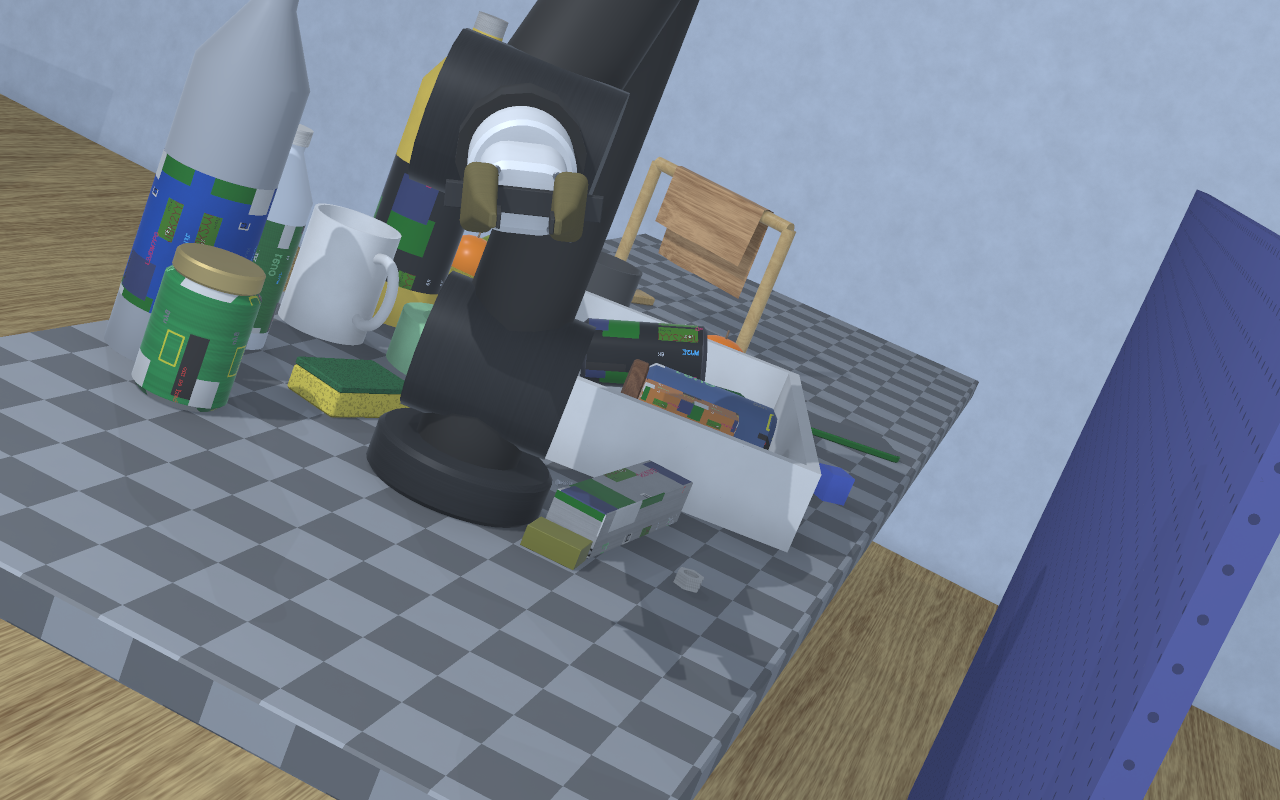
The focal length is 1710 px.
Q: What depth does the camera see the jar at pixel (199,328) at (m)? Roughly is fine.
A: 1.2 meters
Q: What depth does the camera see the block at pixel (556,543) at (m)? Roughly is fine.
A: 1.2 meters
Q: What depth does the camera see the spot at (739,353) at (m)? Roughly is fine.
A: 1.8 meters
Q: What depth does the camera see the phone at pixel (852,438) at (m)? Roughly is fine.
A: 1.9 meters
